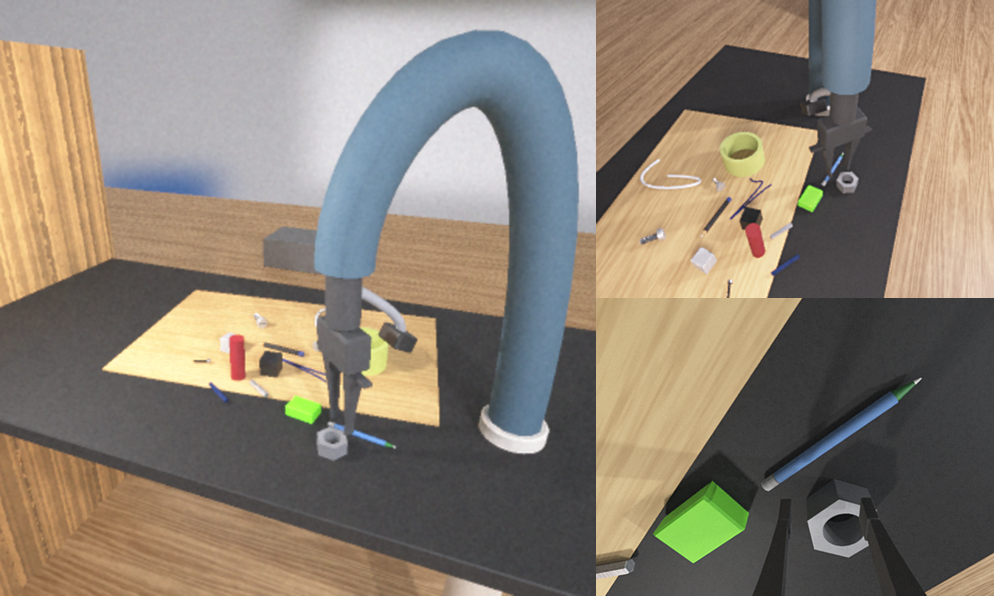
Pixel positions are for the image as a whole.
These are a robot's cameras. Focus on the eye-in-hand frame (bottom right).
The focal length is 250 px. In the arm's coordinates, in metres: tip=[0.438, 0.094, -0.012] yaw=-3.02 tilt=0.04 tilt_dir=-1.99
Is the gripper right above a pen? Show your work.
Pen: pixel (838, 435)
Spot straight below the gripper: (821, 480)
Gap right in the image ≈ 0.008 m
Gap up in the image ≈ 0.033 m
Image right, in the arm's axes = (cos(yaw), sin(yaw)) = (cos(-3.02), sin(-3.02)) = (-0.993, -0.121)
Image up, in the arm's axes = (-sin(yaw), cos(yaw)) = (0.121, -0.993)
Move = gap right * image right + gap up * image up = 0.008 * (-0.993, -0.121) + 0.033 * (0.121, -0.993) = (-0.004, -0.034) m
New position = tip + move = (0.438, 0.094) + (-0.004, -0.034) = (0.434, 0.060) m
Distance to move = sqrt((-0.004)^2 + (-0.034)^2) = 0.034 m
Lined up (within 0.02 m)? 0.034 >= 0.02, so no
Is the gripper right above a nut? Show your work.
Nut: pixel (831, 505)
Spot straight below the gripper: (821, 480)
Gap right in the image ≈ 0.004 m
Gap up in the image ≈ -0.002 m
Image right, in the arm's axes = (cos(yaw), sin(yaw)) = (cos(-3.02), sin(-3.02)) = (-0.993, -0.121)
Image up, in the arm's axes = (-sin(yaw), cos(yaw)) = (0.121, -0.993)
Move = gap right * image right + gap up * image up = 0.004 * (-0.993, -0.121) + (-0.002) * (0.121, -0.993) = (-0.004, 0.002) m
New position = tip + move = (0.438, 0.094) + (-0.004, 0.002) = (0.434, 0.096) m
Distance to move = sqrt((-0.004)^2 + 0.002^2) = 0.004 m
Lined up (within 0.02 m)? 0.004 < 0.02, so yes
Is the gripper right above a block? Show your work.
Block: pixel (702, 523)
Spot straight below the gripper: (821, 480)
Gap right in the image ≈ -0.069 m
Gap up in the image ≈ -0.016 m
Image right, in the arm's axes = (cos(yaw), sin(yaw)) = (cos(-3.02), sin(-3.02)) = (-0.993, -0.121)
Image up, in the arm's axes = (-sin(yaw), cos(yaw)) = (0.121, -0.993)
Move = gap right * image right + gap up * image up = -0.069 * (-0.993, -0.121) + (-0.016) * (0.121, -0.993) = (0.067, 0.024) m
New position = tip + move = (0.438, 0.094) + (0.067, 0.024) = (0.505, 0.118) m
Distance to move = sqrt(0.067^2 + 0.024^2) = 0.071 m
Lined up (within 0.02 m)? 0.071 >= 0.02, so no
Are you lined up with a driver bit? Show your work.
Driver bit: pixel (600, 571)
Spot straight below the gripper: (821, 480)
Gap right in the image ≈ -0.151 m
Gap up in the image ≈ -0.062 m
Image right, in the arm's axes = (cos(yaw), sin(yaw)) = (cos(-3.02), sin(-3.02)) = (-0.993, -0.121)
Image up, in the arm's axes = (-sin(yaw), cos(yaw)) = (0.121, -0.993)
Move = gap right * image right + gap up * image up = -0.151 * (-0.993, -0.121) + (-0.062) * (0.121, -0.993) = (0.142, 0.080) m
New position = tip + move = (0.438, 0.094) + (0.142, 0.080) = (0.580, 0.174) m
Distance to move = sqrt(0.142^2 + 0.080^2) = 0.163 m
Lined up (within 0.02 m)? 0.163 >= 0.02, so no
